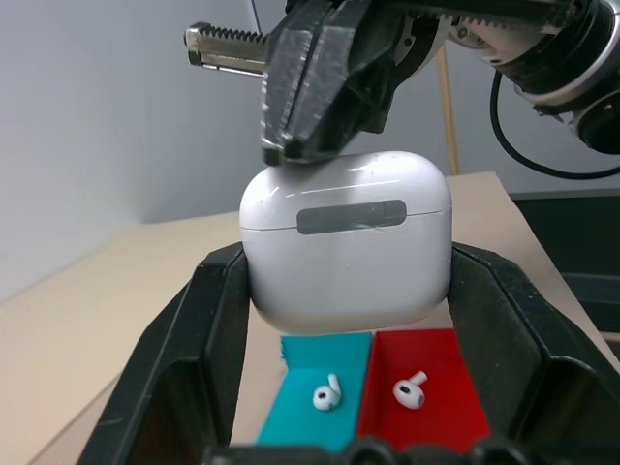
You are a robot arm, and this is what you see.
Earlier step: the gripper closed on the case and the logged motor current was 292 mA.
9.9 cm: is the spot at (596, 70) farther than that from the camera?
Yes
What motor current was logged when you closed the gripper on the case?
The logged motor current was 292 mA.
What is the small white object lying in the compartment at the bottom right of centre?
It is a white wireless earbud.
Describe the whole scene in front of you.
Your gripper is holding a glossy white earbud case between two dark fingers, while another robot arm's gripper reaches in from above and touches or nearly touches its top. Below, on a light tan table, are a teal compartment and a red compartment, each with a white earbud in it. A plain grey wall fills much of the background.
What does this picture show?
A white earbud case is held in a dark gripper beneath a second robot gripper, with two white earbuds in teal and red compartments on the table below.
Say the depth of the spot at (266, 91). Reply in plain English.
From where the picture was taken, the spot at (266, 91) is about 7.6 cm away.
